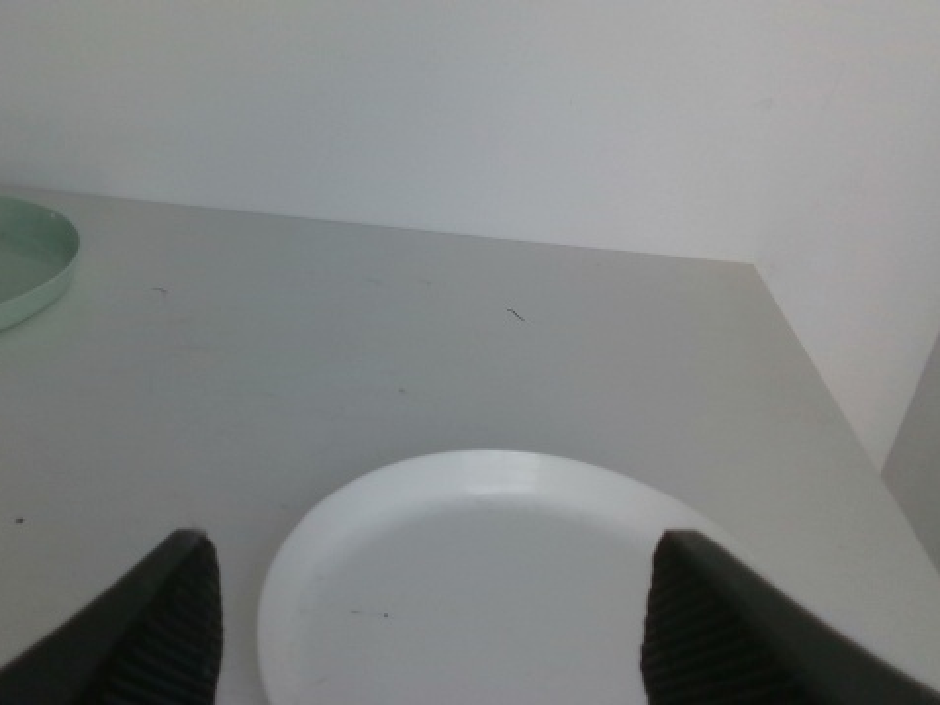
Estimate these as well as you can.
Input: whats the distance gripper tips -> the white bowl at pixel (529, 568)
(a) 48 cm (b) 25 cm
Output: b
